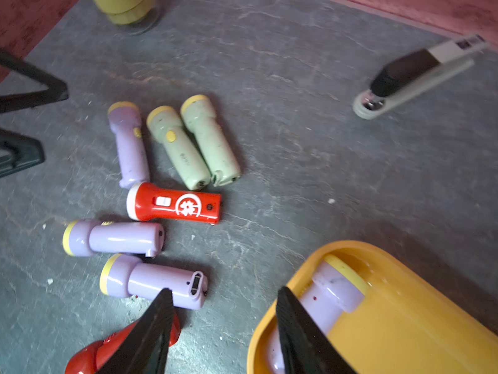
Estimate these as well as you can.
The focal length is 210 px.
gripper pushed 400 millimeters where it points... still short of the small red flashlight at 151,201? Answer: No
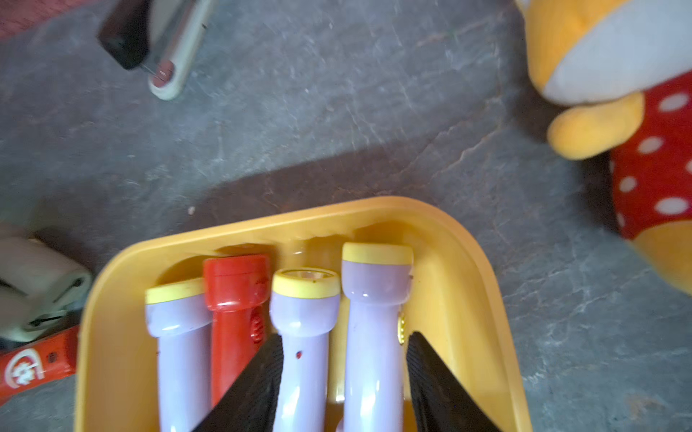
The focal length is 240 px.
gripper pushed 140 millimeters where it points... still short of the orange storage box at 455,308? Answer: No
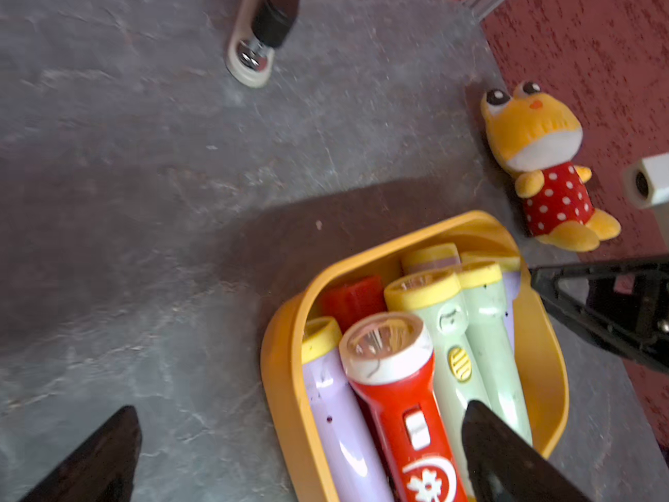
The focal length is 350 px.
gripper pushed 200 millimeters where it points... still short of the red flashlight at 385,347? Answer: No
